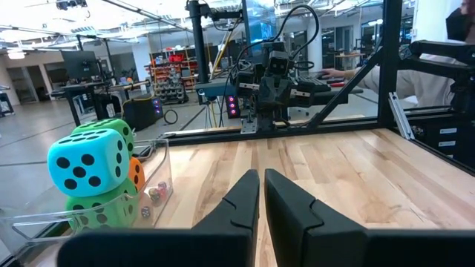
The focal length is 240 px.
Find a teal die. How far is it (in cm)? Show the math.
Pixel: (87, 156)
Edges: (82, 133), (94, 195)
Span in pixels = √((94 − 82)² + (195 − 133)²) = 63 px
Real span ≈ 9.1 cm
Distance = focal length × real span ÷ span in pixels = 240 × 9.1 ÷ 63 = 34.7 cm
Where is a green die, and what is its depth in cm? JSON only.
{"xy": [116, 215], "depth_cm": 35.8}
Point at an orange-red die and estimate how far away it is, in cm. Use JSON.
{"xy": [136, 170], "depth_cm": 48.4}
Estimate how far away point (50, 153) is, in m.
0.313
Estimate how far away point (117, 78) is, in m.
5.263
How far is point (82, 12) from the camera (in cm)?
489.9
